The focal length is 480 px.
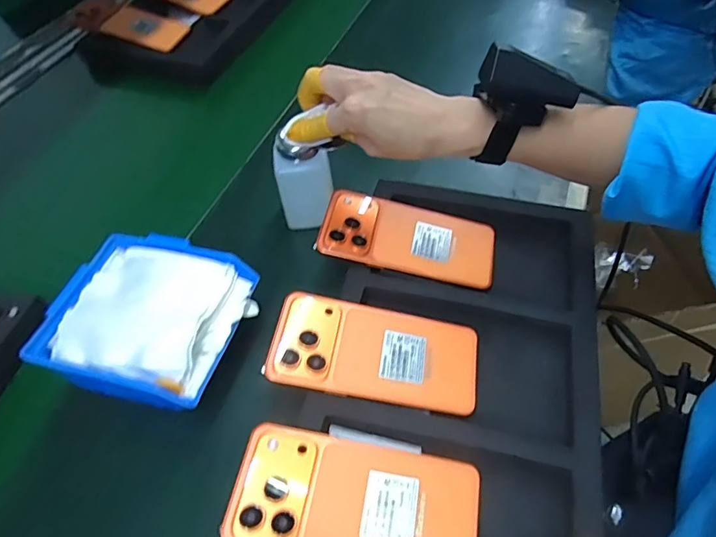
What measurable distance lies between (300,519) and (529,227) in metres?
0.32

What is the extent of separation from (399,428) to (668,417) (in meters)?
0.22

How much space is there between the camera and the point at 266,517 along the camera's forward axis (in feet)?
1.02

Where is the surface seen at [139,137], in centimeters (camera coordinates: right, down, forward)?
(-34.9, -21.1, 80.3)

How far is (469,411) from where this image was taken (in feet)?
1.19

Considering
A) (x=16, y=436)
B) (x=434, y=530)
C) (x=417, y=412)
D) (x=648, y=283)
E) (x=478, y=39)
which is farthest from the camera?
(x=648, y=283)

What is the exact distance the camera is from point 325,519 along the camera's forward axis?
0.32 metres

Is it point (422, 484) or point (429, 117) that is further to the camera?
point (429, 117)

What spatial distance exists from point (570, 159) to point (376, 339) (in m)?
0.21

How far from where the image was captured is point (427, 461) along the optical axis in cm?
34.0

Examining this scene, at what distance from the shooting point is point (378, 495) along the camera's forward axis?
0.33m

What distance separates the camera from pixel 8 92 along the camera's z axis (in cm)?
70.6

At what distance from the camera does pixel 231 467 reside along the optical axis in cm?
36.7

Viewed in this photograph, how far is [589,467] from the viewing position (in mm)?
318

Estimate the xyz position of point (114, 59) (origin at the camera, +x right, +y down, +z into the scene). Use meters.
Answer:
(-0.346, -0.299, 0.719)

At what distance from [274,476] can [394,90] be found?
0.30m

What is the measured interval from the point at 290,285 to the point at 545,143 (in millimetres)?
260

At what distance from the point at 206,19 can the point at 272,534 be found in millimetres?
739

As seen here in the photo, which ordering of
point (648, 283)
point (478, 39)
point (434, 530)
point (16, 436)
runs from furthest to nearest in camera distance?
1. point (648, 283)
2. point (478, 39)
3. point (16, 436)
4. point (434, 530)

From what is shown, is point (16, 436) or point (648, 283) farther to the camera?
point (648, 283)

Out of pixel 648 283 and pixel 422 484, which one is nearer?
pixel 422 484

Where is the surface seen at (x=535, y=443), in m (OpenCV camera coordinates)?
(0.129, 0.127, 0.335)

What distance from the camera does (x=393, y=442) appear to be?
36.1 centimetres
